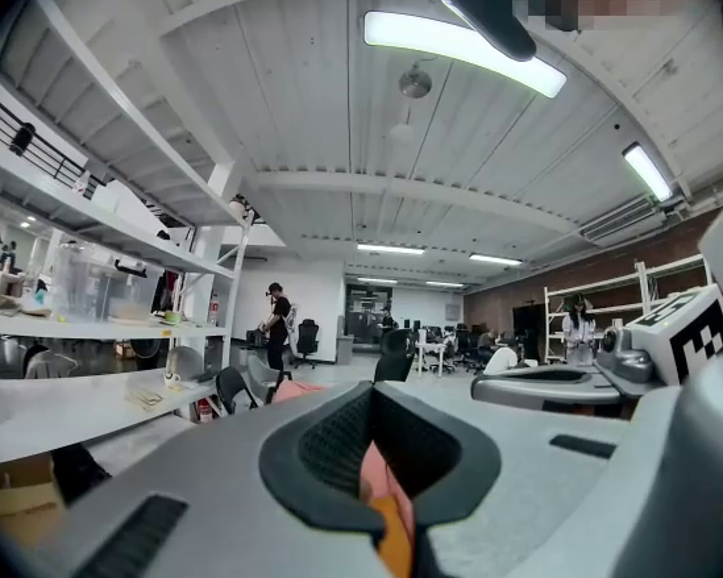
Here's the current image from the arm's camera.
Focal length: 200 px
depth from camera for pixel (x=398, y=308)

Looks like 509.0 centimeters.

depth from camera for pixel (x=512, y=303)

Looks like 420.1 centimeters.

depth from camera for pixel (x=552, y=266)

Looks like 340.9 centimeters.

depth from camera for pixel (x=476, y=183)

Looks like 205.6 centimeters.

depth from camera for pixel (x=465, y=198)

Looks like 217.7 centimeters.

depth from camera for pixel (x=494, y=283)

Looks like 474.7 centimeters.

